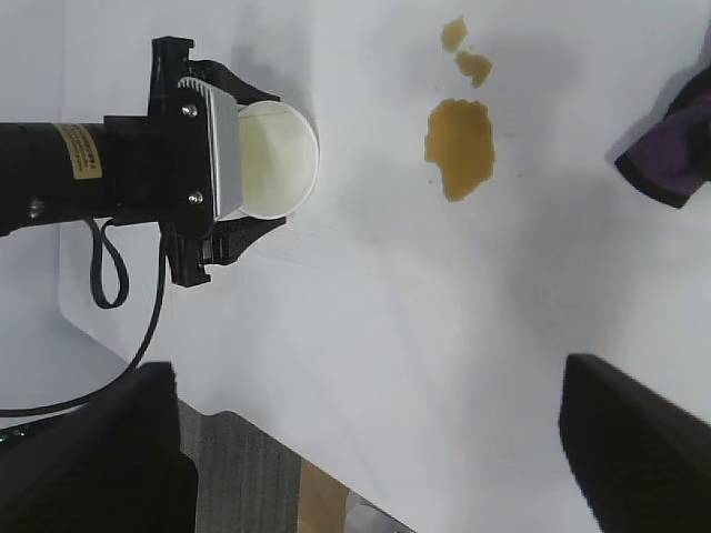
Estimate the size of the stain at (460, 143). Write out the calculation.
True size ~ 6.3 cm
Endpoints: (460, 100), (460, 200)
Size in pixels = 200 - 100 = 100 px
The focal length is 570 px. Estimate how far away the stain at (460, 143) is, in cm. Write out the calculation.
Depth = focal length * true size / size in pixels = 570 * 6.3 / 100 = 35.9 cm
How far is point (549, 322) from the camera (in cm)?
32.4
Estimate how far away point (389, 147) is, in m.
0.39
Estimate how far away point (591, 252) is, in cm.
30.8
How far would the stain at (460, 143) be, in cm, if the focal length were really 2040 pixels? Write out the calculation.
Depth = focal length * true size / size in pixels = 2040 * 6.3 / 100 = 128.5 cm
